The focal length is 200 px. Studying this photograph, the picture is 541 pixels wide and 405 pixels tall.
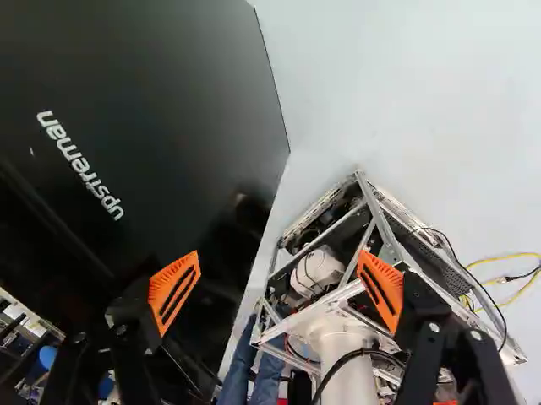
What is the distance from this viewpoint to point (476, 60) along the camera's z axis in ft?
1.956

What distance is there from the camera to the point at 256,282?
1375mm

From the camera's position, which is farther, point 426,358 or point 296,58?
point 296,58

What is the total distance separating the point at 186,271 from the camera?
0.158 m

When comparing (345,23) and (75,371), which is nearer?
(75,371)

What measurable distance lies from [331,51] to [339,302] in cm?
74.9

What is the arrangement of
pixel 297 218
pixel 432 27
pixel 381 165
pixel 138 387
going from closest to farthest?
pixel 138 387 < pixel 432 27 < pixel 381 165 < pixel 297 218

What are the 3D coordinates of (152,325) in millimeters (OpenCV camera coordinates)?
(-73, 66, 115)

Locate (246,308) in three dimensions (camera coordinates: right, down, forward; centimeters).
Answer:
(-26.6, 77.5, 161.4)

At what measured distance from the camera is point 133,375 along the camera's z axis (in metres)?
0.082

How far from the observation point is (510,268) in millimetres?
964

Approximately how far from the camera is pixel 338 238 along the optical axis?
659mm

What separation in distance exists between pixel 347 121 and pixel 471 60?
395 mm

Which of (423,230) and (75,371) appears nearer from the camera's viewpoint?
(75,371)

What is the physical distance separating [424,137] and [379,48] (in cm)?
34.6

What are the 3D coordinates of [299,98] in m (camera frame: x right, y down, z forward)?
(0.073, -0.413, 0.726)

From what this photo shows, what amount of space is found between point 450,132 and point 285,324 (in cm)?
85.7

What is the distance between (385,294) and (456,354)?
4.3cm

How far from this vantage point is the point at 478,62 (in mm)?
598

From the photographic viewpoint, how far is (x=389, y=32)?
1.952 ft

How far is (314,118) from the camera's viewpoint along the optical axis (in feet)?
2.482

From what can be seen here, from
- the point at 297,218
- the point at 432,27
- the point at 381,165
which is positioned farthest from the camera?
the point at 297,218

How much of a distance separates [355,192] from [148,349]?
30.98 inches
